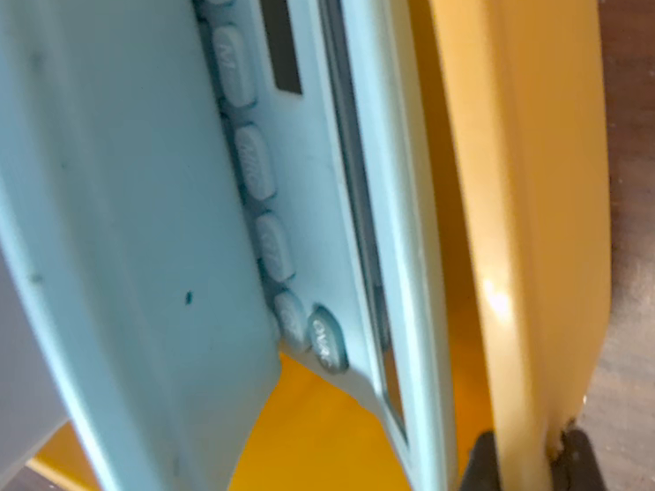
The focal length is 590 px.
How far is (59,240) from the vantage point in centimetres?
10.6

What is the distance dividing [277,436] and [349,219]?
0.219 ft

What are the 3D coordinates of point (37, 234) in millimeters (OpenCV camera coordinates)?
(-39, -3, 104)

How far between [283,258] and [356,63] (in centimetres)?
6.8

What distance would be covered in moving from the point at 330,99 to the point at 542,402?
0.066m

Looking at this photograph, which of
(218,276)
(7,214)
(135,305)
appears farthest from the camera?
(218,276)

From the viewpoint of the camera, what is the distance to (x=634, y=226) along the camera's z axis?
0.118 m

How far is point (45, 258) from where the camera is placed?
105 millimetres

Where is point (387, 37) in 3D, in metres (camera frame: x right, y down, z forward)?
(0.008, -0.028, 0.085)

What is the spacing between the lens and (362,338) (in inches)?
5.52

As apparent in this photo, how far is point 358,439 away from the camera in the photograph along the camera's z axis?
159mm

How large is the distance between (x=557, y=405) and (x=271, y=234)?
84 millimetres

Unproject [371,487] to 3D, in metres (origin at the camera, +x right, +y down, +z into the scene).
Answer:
(0.012, 0.050, 0.148)

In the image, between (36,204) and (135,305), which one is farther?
(135,305)

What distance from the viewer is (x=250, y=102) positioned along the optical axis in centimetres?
13.6

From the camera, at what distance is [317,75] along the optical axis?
11.5cm

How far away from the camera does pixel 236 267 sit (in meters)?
0.151

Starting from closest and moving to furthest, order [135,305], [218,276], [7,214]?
1. [7,214]
2. [135,305]
3. [218,276]

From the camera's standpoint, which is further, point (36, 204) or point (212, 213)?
point (212, 213)

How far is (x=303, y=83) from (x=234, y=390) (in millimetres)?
67

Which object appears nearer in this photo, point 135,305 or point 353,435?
point 135,305

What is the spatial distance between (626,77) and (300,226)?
0.077m

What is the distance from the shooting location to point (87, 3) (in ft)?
0.354
